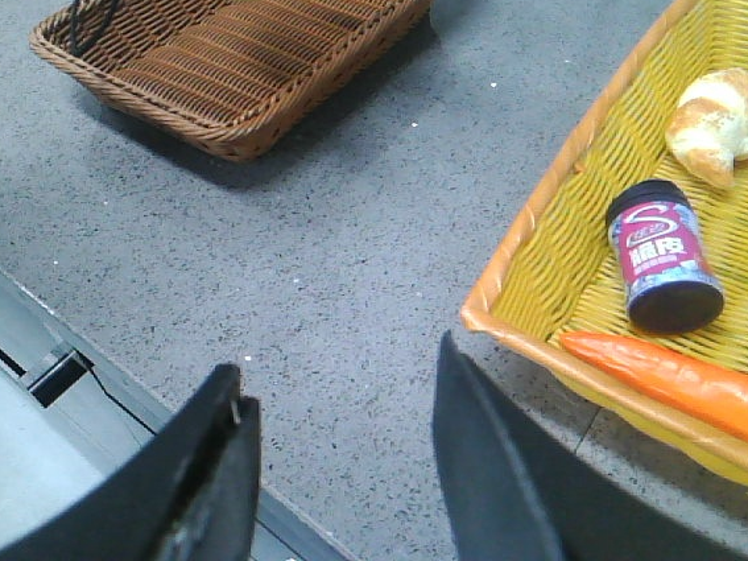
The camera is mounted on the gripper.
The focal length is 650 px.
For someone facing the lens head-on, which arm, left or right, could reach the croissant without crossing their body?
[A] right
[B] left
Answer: [B]
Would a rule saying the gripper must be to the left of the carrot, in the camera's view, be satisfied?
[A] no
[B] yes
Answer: [B]
